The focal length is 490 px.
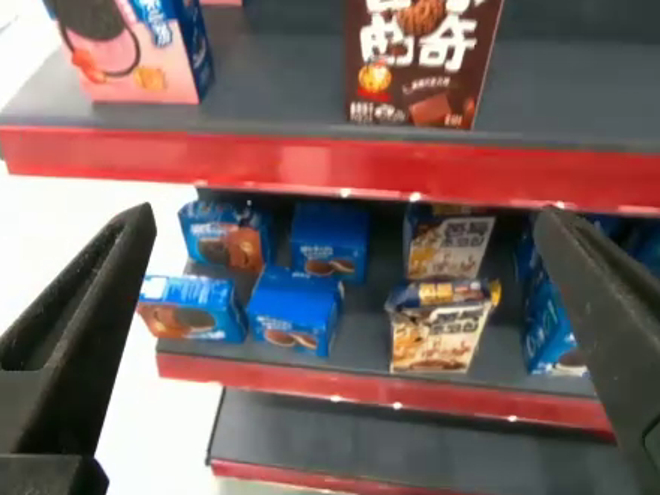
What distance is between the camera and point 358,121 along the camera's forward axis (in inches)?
13.36

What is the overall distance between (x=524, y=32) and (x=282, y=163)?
227 mm

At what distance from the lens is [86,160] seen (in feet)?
1.119

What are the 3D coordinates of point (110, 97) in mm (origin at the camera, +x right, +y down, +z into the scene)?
(-161, -110, 350)

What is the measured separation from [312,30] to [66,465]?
0.398 meters

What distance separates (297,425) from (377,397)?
1.207ft

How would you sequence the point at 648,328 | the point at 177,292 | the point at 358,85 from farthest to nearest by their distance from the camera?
the point at 177,292
the point at 358,85
the point at 648,328

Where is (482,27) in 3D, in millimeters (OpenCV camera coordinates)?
(87, -126, 283)

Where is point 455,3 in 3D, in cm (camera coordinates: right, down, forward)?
(7.0, -13.6, 27.5)

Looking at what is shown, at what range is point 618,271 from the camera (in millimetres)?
104

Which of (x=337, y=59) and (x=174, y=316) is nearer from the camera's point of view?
(x=337, y=59)

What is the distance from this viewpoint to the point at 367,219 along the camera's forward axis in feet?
2.262

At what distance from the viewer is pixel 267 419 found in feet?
3.185

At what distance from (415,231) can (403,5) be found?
36.8 centimetres

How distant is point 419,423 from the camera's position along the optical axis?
37.56 inches

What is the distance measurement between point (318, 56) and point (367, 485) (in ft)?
2.614

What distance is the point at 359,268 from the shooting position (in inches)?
27.34

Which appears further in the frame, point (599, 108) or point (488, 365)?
point (488, 365)

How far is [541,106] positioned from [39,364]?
1.115ft

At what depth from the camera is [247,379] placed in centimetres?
66.6

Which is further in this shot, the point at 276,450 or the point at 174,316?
the point at 276,450

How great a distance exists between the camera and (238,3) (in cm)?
43.5

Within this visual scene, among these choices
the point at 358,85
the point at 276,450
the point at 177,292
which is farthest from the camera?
the point at 276,450
